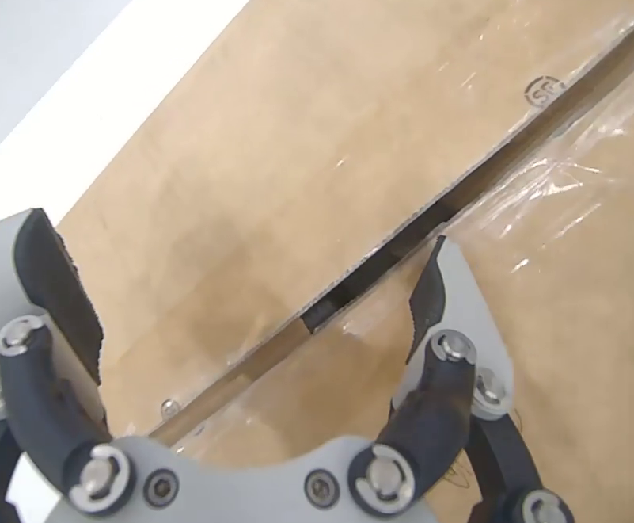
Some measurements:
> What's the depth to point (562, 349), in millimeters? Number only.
121
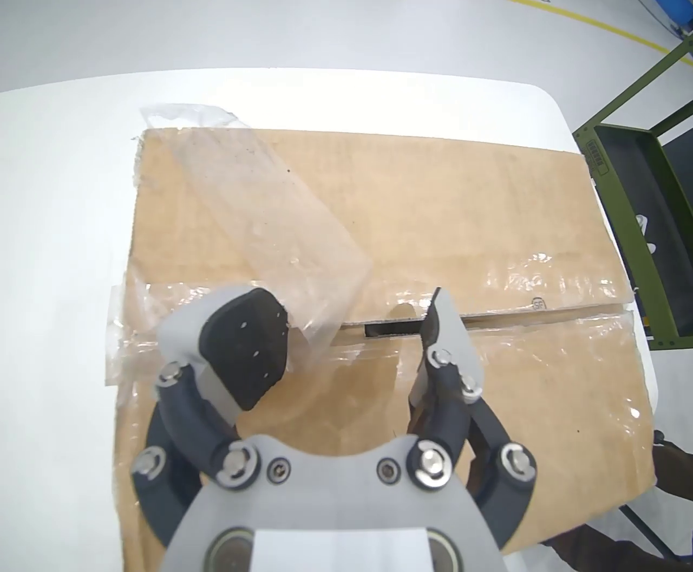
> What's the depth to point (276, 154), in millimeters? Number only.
150
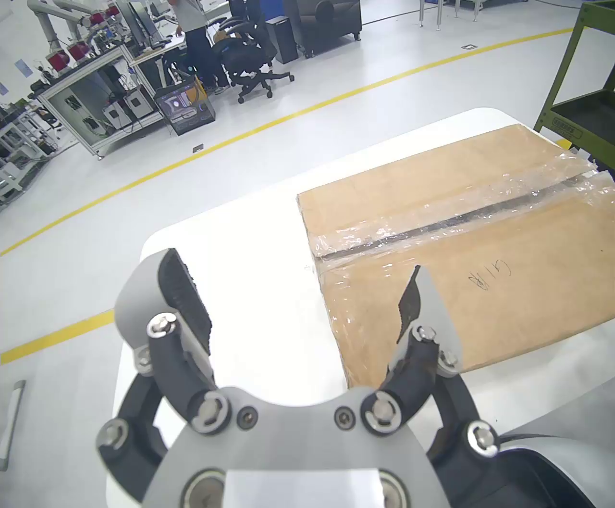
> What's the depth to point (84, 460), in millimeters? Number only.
889
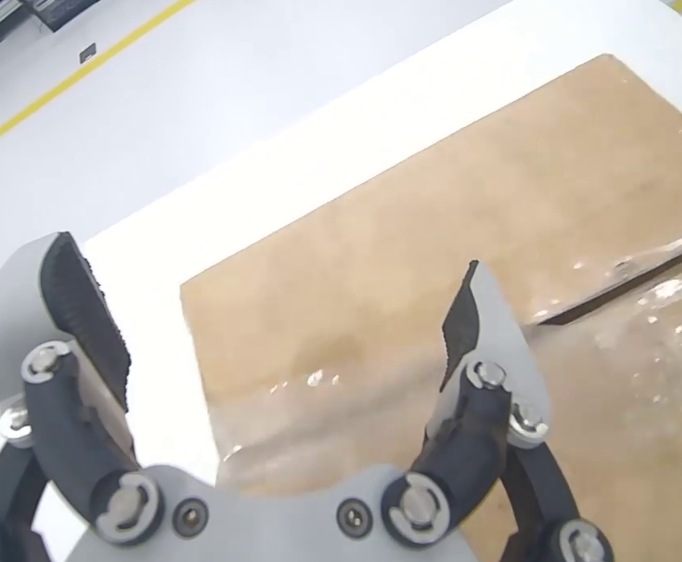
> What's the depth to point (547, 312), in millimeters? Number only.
202
